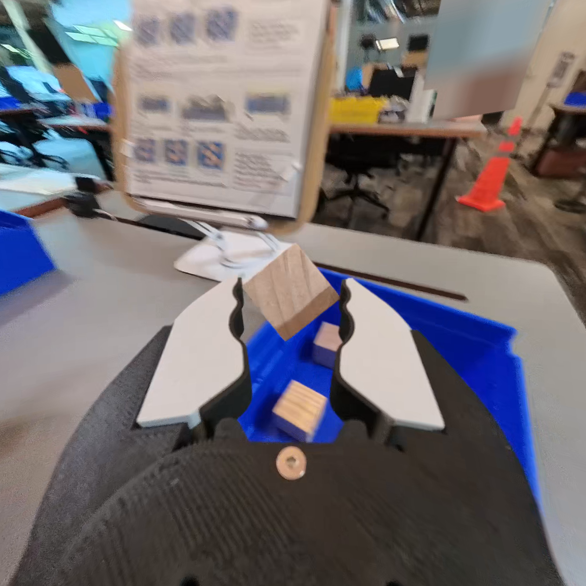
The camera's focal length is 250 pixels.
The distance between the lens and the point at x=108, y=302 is 42 centimeters.
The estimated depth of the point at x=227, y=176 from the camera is 33 centimeters.
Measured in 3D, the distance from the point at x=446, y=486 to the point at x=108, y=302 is 51 centimeters.
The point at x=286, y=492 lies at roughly 5 centimeters from the camera.
